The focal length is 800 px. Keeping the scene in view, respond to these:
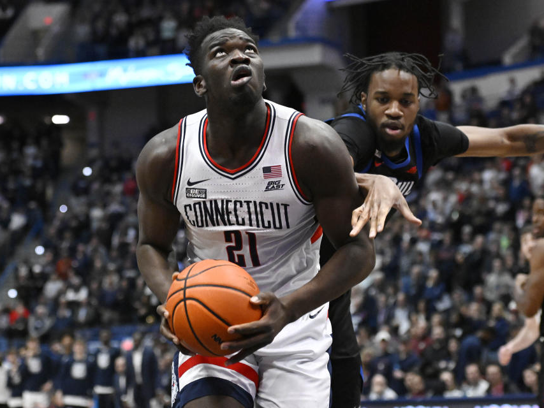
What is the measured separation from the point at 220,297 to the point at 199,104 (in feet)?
71.6

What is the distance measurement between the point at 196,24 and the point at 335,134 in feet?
2.57

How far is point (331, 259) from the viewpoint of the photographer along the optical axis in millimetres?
3293

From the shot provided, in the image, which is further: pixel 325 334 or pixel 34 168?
pixel 34 168

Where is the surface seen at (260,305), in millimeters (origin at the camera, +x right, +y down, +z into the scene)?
(-43, 378, 2981)

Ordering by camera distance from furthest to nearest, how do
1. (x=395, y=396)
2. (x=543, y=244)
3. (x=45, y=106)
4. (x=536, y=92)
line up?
1. (x=45, y=106)
2. (x=536, y=92)
3. (x=395, y=396)
4. (x=543, y=244)

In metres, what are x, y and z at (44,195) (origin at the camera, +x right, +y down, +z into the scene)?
(-6.18, -0.23, 21.87)

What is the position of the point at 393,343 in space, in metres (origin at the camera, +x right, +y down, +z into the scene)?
(1.68, 1.95, 11.13)

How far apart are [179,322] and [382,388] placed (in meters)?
7.37

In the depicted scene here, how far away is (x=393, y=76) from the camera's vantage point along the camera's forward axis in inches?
164

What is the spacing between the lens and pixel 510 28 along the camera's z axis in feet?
68.0

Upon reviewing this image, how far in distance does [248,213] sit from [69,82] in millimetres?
19974

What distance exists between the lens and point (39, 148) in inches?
954

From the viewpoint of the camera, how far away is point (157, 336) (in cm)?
1283

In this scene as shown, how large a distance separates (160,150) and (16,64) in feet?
67.9

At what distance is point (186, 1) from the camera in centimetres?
2298

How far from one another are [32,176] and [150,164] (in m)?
20.1

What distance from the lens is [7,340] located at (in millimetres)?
16018

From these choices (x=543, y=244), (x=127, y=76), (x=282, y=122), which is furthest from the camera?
(x=127, y=76)

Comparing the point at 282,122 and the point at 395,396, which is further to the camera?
the point at 395,396

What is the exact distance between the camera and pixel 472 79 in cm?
1818

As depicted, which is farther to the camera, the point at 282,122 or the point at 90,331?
the point at 90,331

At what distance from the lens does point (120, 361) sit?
41.2 feet
